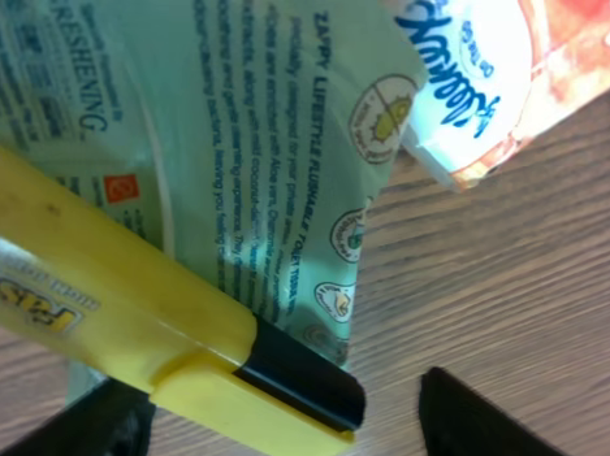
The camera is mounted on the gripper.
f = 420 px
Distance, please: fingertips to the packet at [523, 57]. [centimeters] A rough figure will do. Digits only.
8
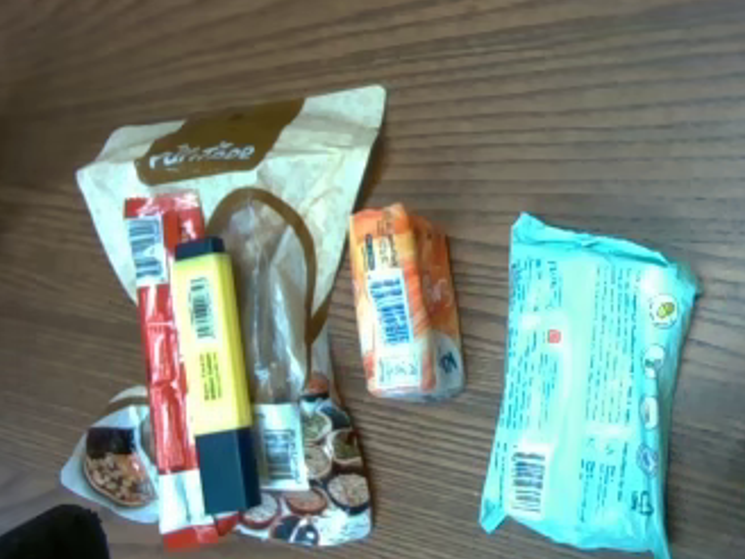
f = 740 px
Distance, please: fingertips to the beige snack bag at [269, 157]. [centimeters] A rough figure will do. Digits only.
26
